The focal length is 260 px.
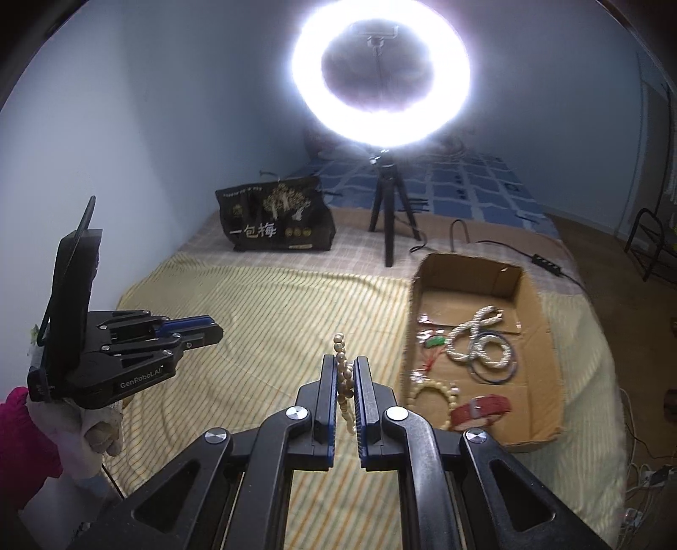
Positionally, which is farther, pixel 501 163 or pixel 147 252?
pixel 501 163

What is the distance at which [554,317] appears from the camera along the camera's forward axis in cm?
31.0

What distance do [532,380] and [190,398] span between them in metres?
0.440

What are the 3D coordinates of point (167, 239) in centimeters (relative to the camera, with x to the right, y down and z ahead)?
(-45.7, -14.6, 56.9)

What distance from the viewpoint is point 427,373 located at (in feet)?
0.942

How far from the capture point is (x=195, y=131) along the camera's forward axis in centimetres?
54.4

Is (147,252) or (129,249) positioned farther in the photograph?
(147,252)

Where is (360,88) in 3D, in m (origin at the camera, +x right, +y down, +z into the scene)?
(0.031, -0.319, 0.310)

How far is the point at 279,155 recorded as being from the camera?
94.5 centimetres

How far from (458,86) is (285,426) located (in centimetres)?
43.1

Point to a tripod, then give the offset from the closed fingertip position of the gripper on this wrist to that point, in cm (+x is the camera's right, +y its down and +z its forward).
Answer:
(389, 224), offset (8.6, -16.0, 31.3)

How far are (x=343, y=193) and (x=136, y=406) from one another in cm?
74.8

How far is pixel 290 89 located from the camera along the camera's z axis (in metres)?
0.870

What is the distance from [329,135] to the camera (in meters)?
1.040

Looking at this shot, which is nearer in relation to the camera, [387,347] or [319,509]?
[319,509]

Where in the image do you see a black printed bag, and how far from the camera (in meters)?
(275,224), 0.495 meters

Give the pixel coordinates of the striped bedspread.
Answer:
(271, 313)

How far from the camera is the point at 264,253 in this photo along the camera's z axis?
52.7 centimetres

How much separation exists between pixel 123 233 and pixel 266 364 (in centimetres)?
48.2

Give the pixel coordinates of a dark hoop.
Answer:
[493, 359]

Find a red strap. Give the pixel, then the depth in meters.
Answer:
(482, 408), 0.190 meters

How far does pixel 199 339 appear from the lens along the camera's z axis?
191mm

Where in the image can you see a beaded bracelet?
(435,387)
